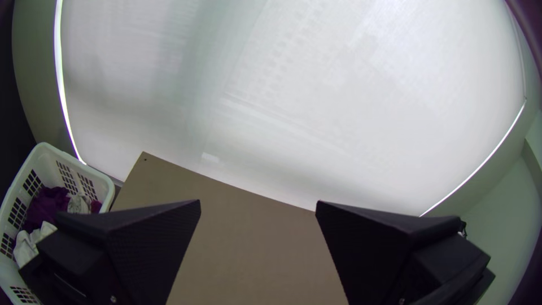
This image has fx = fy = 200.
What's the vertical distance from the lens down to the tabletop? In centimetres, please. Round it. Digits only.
50

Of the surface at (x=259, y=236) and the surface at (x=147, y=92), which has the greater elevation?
surface at (x=147, y=92)

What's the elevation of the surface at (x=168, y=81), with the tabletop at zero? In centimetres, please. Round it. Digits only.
26

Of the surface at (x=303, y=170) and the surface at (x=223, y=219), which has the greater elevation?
surface at (x=303, y=170)

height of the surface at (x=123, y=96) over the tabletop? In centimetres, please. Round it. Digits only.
17

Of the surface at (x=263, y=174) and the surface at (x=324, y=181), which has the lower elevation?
surface at (x=263, y=174)

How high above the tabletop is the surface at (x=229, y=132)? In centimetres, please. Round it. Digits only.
17

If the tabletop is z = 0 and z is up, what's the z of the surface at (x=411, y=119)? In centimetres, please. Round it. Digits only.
47

